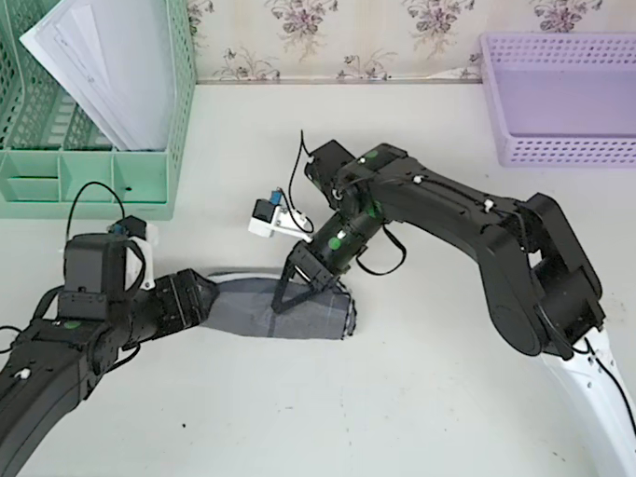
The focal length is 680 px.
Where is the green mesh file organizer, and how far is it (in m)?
(37, 146), 1.126 m
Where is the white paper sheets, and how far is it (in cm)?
(103, 37), 97.0 cm
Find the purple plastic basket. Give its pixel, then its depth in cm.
(556, 99), 123.5 cm
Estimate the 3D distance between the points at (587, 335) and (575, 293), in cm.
4.4
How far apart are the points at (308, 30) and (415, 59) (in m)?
0.206
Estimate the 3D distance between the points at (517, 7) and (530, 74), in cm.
14.4
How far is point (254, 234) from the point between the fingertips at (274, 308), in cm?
10.4
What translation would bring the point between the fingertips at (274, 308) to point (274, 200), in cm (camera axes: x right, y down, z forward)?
0.0, -14.4, 0.1
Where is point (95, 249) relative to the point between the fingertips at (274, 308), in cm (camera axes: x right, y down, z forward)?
-16.7, -11.2, -22.0
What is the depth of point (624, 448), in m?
0.639
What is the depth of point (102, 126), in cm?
100.8
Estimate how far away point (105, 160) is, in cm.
102.1
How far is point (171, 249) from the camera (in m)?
1.081
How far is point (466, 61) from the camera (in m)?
1.251
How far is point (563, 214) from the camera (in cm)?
63.7
